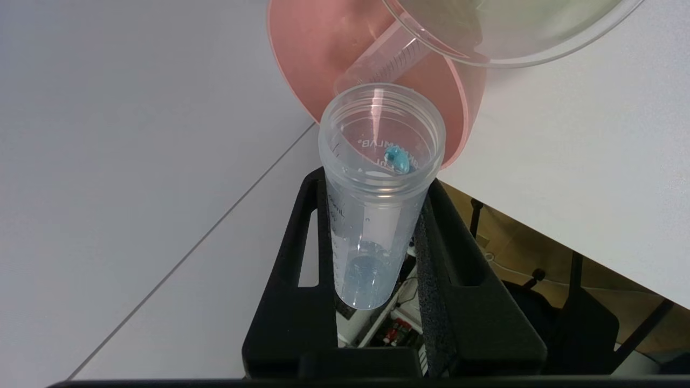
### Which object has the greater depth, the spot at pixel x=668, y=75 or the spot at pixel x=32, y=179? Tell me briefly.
Farther: the spot at pixel x=32, y=179

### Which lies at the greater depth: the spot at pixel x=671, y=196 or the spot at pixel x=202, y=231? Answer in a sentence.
I'd go with the spot at pixel x=202, y=231.

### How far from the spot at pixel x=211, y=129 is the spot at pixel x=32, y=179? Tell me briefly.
Best guess: 5.3 inches.

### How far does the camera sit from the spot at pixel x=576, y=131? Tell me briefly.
Around 9.3 inches.

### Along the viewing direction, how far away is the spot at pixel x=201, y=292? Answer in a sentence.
It's about 16.7 inches away.

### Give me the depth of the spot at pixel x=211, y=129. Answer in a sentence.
It's about 12.5 inches away.

